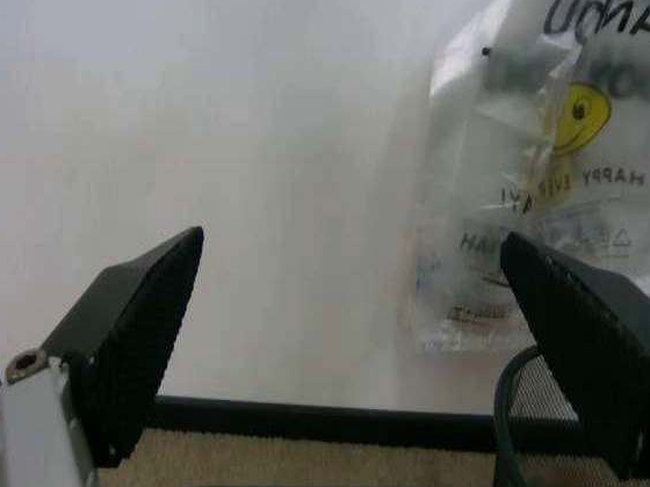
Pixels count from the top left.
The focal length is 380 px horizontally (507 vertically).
- How far is the bag at [555, 191] from where the picture was taken?
(A) 9.6 cm
(B) 20.7 cm
(C) 44.9 cm
- C
- Could you estimate how far pixel [287, 467] is from the camera?
(A) 95.7 cm
(B) 157.0 cm
(C) 58.3 cm
- C
- Camera-to-pixel [534, 9] range?
(A) 173.7 cm
(B) 368.1 cm
(C) 82.0 cm
(D) 38.7 cm
- D
- camera to pixel [378, 465] distance pls
(A) 121.0 cm
(B) 59.3 cm
(C) 247.2 cm
- B
